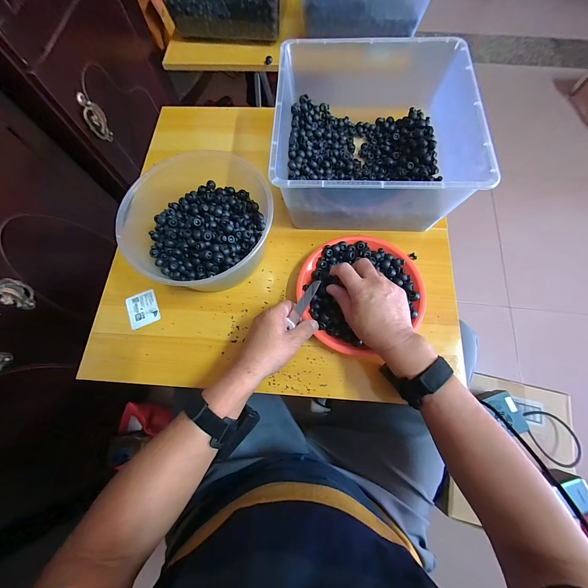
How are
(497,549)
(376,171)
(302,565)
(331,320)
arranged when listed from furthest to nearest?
(376,171) > (331,320) > (497,549) > (302,565)

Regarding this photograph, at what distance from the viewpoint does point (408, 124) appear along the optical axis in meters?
0.505

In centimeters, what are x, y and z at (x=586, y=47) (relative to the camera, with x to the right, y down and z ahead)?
(115.6, -97.6, 106.4)

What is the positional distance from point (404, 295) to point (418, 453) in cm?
24.6

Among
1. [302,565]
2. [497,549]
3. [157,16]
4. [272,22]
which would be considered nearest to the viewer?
[302,565]

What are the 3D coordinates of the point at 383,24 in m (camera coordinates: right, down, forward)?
(0.191, -0.577, 0.576)

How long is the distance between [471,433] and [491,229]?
3.189 feet

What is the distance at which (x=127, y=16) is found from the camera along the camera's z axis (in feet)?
1.798

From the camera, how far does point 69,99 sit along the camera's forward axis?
450mm

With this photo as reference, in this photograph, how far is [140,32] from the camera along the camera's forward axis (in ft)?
1.917

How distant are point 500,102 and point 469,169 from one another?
3.782 ft

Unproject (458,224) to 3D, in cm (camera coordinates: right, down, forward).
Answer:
(69.2, -29.2, 113.2)

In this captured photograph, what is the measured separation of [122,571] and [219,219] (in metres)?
0.429

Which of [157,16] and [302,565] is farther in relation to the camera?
[157,16]

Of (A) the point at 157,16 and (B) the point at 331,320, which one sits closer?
(B) the point at 331,320

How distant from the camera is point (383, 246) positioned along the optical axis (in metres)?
0.453

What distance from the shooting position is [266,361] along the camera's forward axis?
1.124ft

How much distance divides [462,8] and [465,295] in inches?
60.04

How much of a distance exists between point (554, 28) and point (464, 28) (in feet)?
1.348

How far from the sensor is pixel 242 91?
44.31 inches

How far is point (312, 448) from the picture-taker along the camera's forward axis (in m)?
0.464

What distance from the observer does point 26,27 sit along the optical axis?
374 millimetres

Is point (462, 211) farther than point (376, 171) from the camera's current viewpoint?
Yes
